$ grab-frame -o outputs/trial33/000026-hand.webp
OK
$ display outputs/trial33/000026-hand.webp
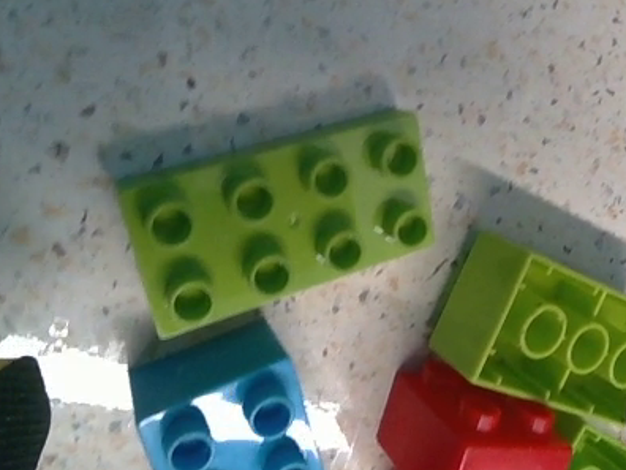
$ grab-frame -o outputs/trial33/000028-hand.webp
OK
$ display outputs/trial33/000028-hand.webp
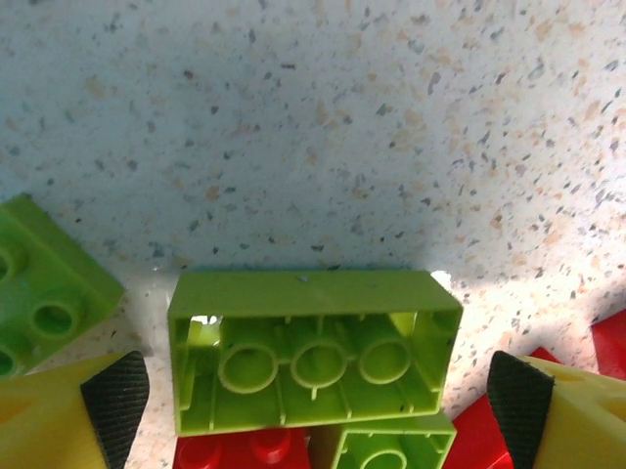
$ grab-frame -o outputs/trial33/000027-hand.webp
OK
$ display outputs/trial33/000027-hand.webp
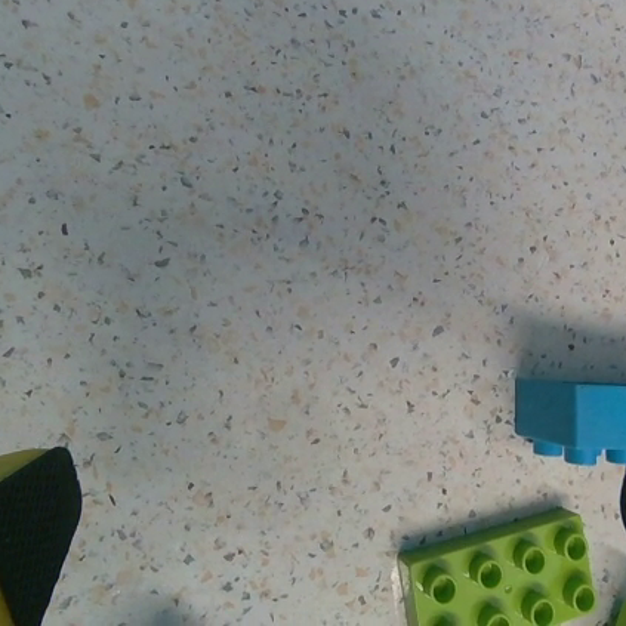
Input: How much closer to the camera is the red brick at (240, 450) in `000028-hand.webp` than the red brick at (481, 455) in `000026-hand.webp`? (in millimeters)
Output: 43mm.
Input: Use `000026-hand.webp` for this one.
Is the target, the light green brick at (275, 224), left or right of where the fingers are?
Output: Left.
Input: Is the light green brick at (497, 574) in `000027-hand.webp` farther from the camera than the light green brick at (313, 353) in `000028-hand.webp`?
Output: Yes.
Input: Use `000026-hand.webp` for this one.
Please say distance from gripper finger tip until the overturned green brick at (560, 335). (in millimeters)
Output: Roughly 74mm.
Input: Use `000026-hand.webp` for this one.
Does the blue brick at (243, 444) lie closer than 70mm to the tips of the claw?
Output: Yes.
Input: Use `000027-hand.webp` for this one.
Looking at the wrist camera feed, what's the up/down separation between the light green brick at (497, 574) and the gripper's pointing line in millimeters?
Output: Down: 90mm.
